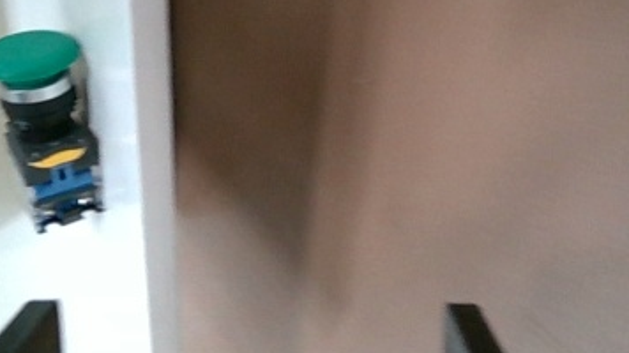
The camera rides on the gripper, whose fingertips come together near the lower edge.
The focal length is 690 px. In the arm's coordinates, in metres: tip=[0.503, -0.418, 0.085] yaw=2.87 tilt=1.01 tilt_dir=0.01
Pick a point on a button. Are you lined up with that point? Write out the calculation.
Button: pixel (39, 131)
Going straight down, the gripper lands at: (509, 228)
Error right in the picture: about -0.168 m
Error up in the picture: about 0.001 m
Picture right, in the arm's axes = (cos(yaw), sin(yaw)) = (cos(2.87), sin(2.87)) = (-0.963, 0.268)
Picture up, in the arm's axes = (-sin(yaw), cos(yaw)) = (-0.268, -0.963)
Move = error right * picture right + error up * picture up = -0.168 * (-0.963, 0.268) + 0.001 * (-0.268, -0.963) = (0.162, -0.046) m
Target = tip + move = (0.503, -0.418) + (0.162, -0.046) = (0.665, -0.464) m
Length of the move = sqrt(0.162^2 + (-0.046)^2) = 0.168 m
Lined up (within 0.02 m)? 0.168 >= 0.02, so no
